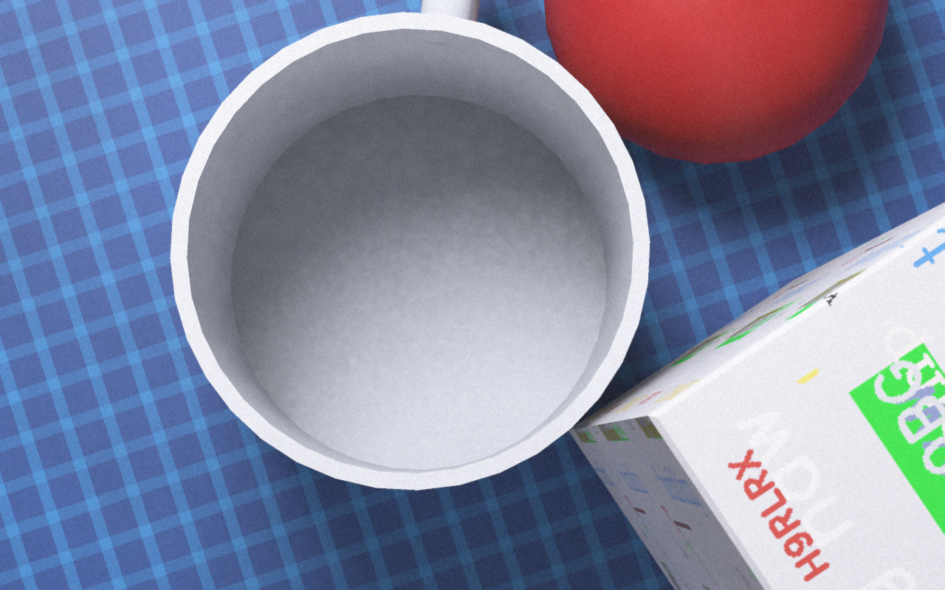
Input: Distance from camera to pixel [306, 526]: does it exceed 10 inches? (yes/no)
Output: yes
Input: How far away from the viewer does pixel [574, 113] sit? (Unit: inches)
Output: Approximately 20.2 inches.
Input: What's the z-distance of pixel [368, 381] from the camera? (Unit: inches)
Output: Roughly 23.2 inches from the viewpoint.
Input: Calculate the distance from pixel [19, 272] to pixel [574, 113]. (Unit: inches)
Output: approx 5.7 inches
